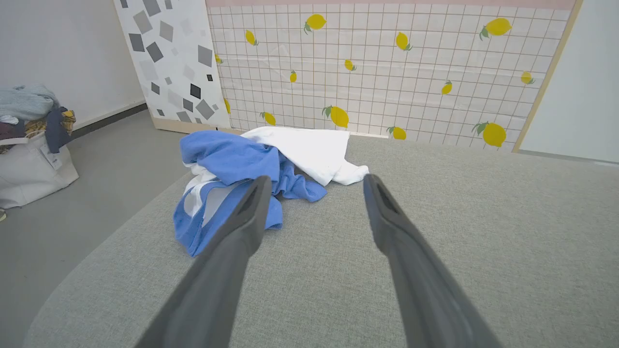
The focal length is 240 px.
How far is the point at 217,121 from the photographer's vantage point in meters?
1.241

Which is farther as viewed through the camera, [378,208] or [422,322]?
[378,208]

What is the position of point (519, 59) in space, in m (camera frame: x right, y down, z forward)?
(0.682, -0.343, 0.728)

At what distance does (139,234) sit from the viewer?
11.94 inches

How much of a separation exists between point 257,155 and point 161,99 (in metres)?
1.252

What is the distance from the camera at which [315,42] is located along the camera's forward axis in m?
0.897

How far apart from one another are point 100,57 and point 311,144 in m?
1.706

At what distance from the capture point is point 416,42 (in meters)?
0.798

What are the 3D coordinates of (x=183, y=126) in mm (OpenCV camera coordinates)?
(-698, -224, 1334)

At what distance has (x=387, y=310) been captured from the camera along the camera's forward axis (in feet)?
0.681

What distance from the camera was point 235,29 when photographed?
958 mm

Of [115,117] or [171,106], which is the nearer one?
[171,106]

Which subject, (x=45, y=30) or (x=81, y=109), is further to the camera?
(x=81, y=109)

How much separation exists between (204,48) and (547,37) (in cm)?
124.9

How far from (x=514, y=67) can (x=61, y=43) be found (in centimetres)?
203.4

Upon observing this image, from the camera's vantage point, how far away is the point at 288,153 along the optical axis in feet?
1.091

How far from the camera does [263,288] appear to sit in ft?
0.754
